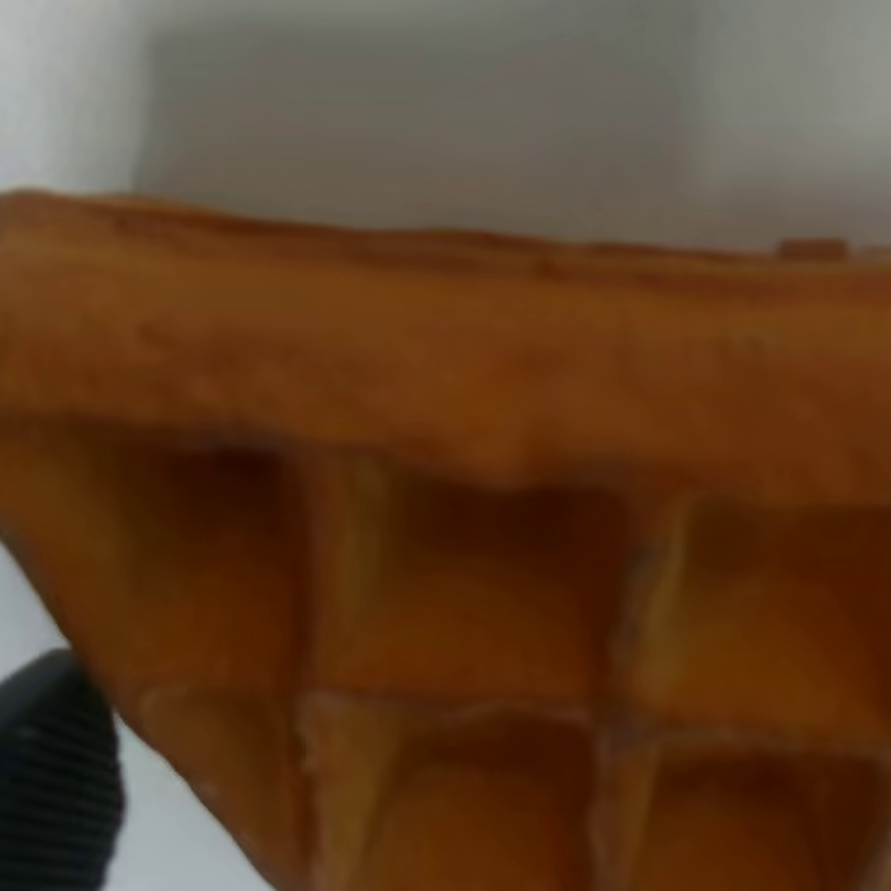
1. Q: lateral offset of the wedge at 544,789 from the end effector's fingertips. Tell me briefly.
0.3 cm left or so.
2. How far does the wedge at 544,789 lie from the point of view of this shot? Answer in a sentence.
It's roughly 9.7 cm from the lens.
